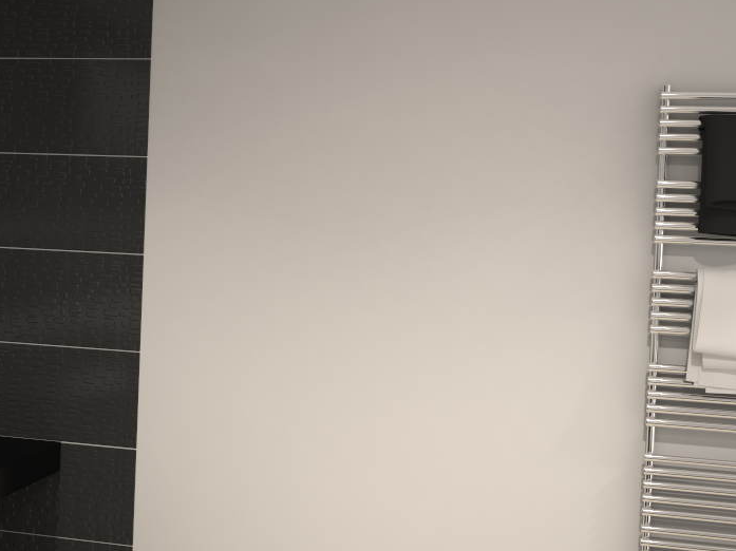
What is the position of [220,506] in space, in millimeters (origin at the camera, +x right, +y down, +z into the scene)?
(-417, 650, 2672)

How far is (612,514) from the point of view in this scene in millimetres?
2450

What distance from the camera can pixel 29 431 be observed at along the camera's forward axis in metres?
2.78

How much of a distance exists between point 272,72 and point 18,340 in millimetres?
1095

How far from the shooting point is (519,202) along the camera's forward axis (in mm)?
2459

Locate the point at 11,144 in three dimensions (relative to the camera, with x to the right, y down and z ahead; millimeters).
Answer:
(-1054, -389, 2748)

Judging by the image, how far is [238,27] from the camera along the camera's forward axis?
2593 millimetres

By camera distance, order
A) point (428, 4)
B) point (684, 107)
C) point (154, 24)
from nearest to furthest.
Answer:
1. point (684, 107)
2. point (428, 4)
3. point (154, 24)

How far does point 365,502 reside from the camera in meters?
2.58

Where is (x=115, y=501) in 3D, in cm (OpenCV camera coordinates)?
(-73, 65, 273)

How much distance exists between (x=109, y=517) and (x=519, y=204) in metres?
1.48

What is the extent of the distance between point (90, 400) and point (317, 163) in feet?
3.15

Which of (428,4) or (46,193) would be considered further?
(46,193)

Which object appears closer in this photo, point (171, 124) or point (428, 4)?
point (428, 4)

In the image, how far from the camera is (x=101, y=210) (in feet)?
8.85

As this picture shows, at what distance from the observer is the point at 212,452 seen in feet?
8.76

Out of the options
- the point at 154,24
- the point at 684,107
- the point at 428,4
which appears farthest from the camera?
the point at 154,24

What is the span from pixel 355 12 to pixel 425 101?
12.4 inches

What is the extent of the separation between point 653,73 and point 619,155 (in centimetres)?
23

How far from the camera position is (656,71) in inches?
93.4

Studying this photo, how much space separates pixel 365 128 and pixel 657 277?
86 centimetres

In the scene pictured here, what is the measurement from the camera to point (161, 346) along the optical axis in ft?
8.81
